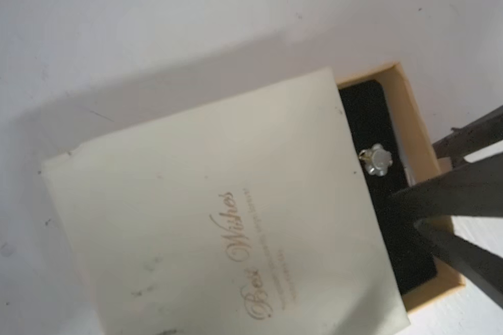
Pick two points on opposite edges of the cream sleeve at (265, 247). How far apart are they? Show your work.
Physical size ~ 9.3 cm
Opposite edges: (98, 312), (372, 206)
Apparent size = sqrt((372 - 98)**2 + (312 - 206)**2) = 294 px
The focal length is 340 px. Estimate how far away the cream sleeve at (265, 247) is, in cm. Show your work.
Distance = focal length * physical size / apparent size = 340 * 9.3 / 294 = 10.8 cm
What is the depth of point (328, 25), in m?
0.17
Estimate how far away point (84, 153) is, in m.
0.10
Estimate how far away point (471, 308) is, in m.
0.18
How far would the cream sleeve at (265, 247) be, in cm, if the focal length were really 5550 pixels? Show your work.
Distance = focal length * physical size / apparent size = 5550 * 9.3 / 294 = 175.6 cm
